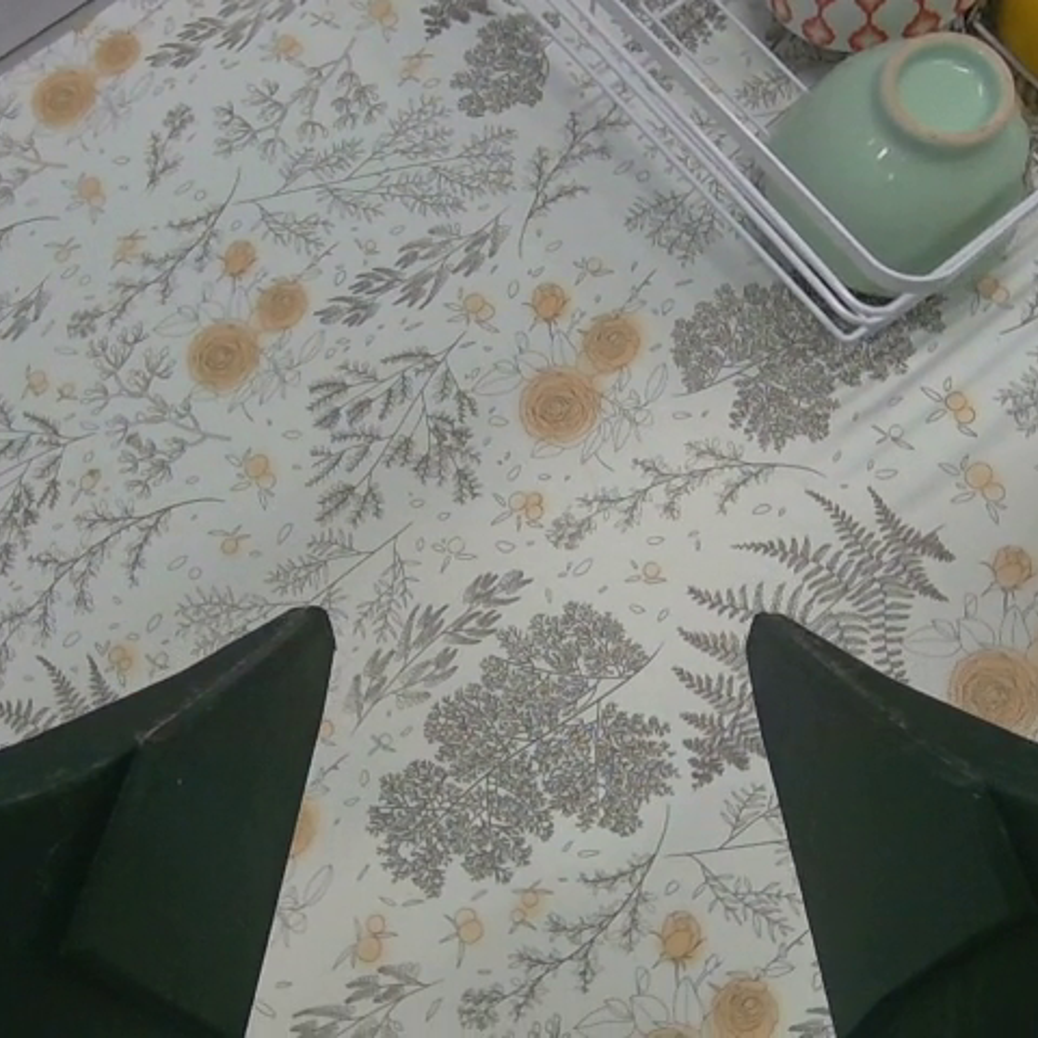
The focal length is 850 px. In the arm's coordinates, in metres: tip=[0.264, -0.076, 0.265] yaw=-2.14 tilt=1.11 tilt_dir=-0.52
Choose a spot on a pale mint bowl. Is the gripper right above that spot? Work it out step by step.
Pale mint bowl: at (905, 141)
Spot straight below the gripper: (602, 687)
Error right in the image ≈ 0.128 m
Error up in the image ≈ 0.211 m
Image right, in the arm's axes = (cos(yaw), sin(yaw)) = (cos(-2.14), sin(-2.14)) = (-0.539, -0.842)
Image up, in the arm's axes = (-sin(yaw), cos(yaw)) = (0.842, -0.539)
Move = error right × image right + error up × image up = 0.128 × (-0.539, -0.842) + 0.211 × (0.842, -0.539) = (0.109, -0.222) m
Target = tip + move = (0.264, -0.076) + (0.109, -0.222) = (0.373, -0.298) m
Length of the move = √(0.109² + (-0.222)²) = 0.247 m
Lined up (within 0.02 m)? 0.247 ≥ 0.02, so no
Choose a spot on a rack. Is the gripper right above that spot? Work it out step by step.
Rack: at (656, 55)
Spot straight below the gripper: (602, 687)
Error right in the image ≈ 0.032 m
Error up in the image ≈ 0.309 m
Image right, in the arm's axes = (cos(yaw), sin(yaw)) = (cos(-2.14), sin(-2.14)) = (-0.539, -0.842)
Image up, in the arm's axes = (-sin(yaw), cos(yaw)) = (0.842, -0.539)
Move = error right × image right + error up × image up = 0.032 × (-0.539, -0.842) + 0.309 × (0.842, -0.539) = (0.243, -0.193) m
Target = tip + move = (0.264, -0.076) + (0.243, -0.193) = (0.507, -0.269) m
Length of the move = √(0.243² + (-0.193)²) = 0.310 m
Lined up (within 0.02 m)? 0.310 ≥ 0.02, so no
